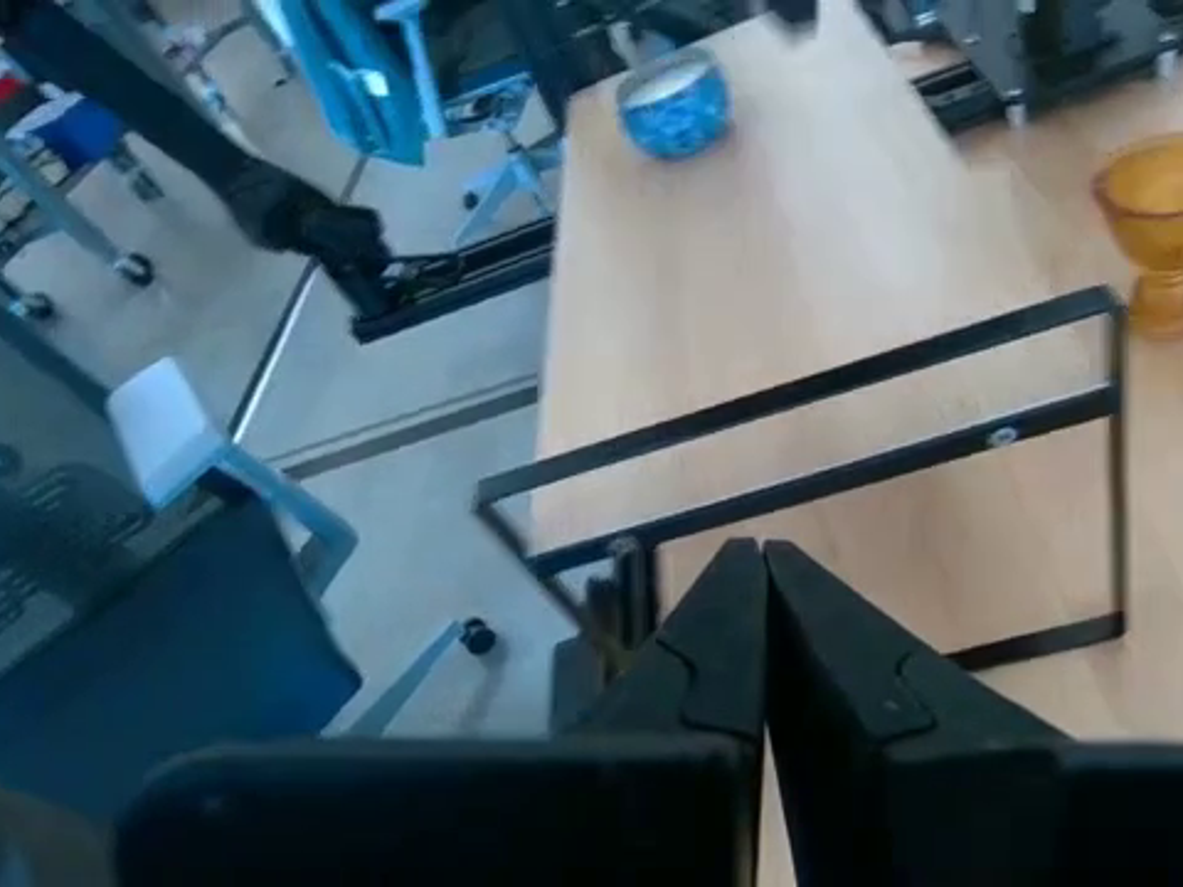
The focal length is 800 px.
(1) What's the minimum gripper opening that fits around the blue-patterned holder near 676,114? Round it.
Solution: 6 cm
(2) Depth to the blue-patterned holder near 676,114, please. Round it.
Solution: 43 cm
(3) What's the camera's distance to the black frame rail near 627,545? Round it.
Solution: 27 cm
